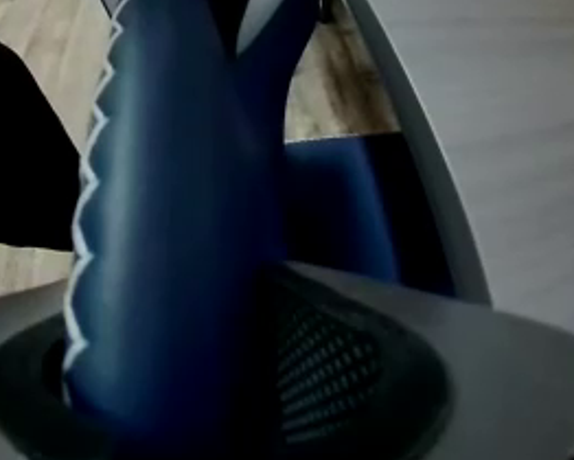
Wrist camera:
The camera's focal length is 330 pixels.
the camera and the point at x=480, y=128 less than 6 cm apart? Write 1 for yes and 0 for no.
0
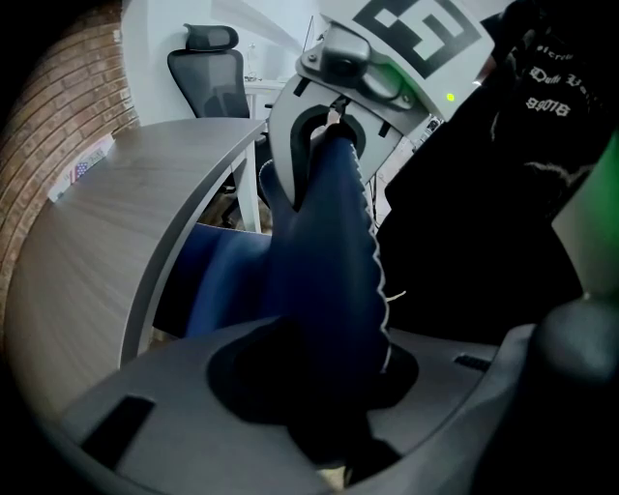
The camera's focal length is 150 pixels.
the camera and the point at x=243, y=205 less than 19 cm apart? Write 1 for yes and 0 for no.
0
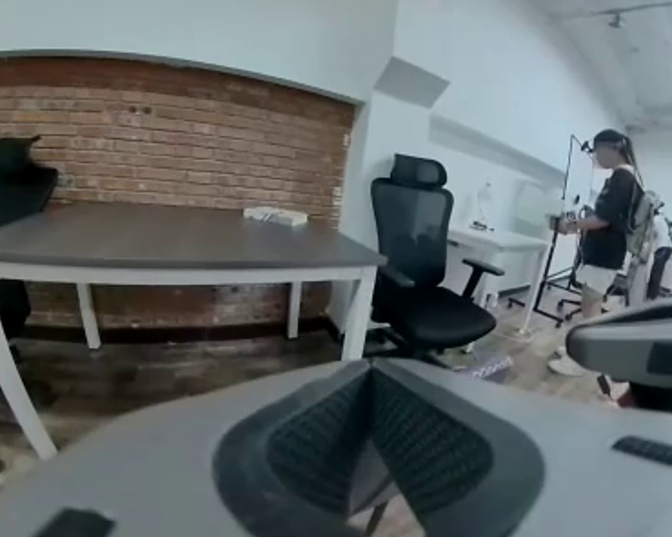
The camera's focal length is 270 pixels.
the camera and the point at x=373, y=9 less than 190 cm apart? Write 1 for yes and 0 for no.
1
